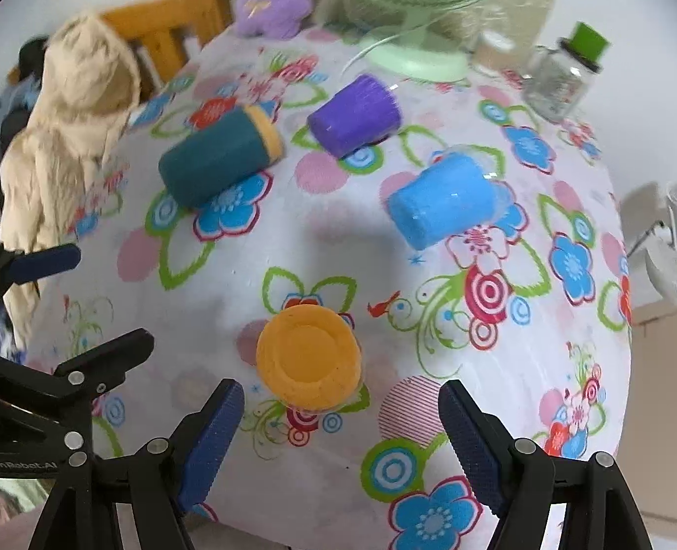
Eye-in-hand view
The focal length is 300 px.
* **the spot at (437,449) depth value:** 20.2 cm
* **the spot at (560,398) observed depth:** 21.5 cm
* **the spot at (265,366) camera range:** 14.8 cm
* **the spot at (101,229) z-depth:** 26.2 cm
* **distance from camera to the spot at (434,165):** 23.0 cm
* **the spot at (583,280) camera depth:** 25.8 cm
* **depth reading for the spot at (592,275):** 26.1 cm
